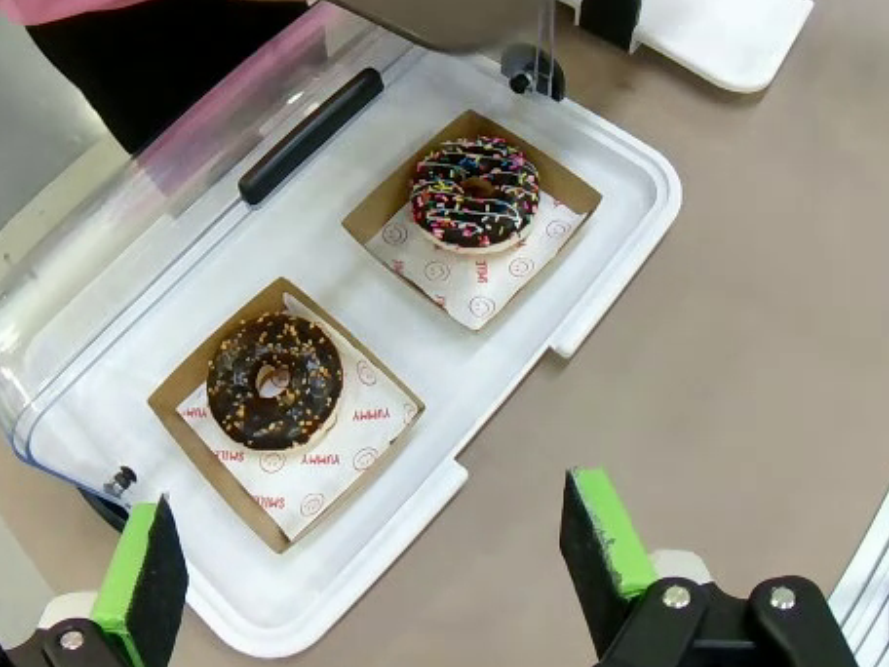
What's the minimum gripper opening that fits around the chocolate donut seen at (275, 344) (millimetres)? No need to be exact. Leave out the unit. 91
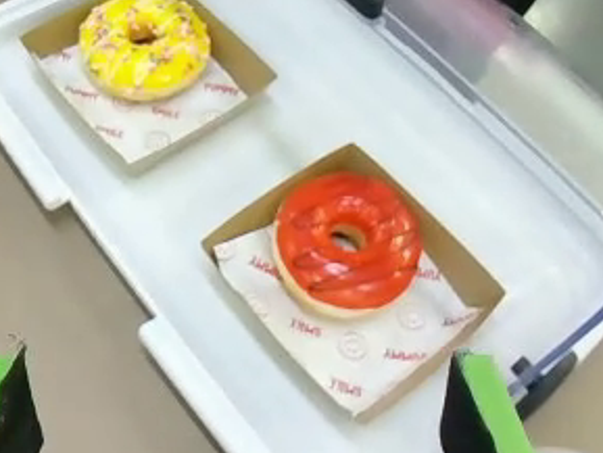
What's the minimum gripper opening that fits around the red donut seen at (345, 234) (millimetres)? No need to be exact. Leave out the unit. 89
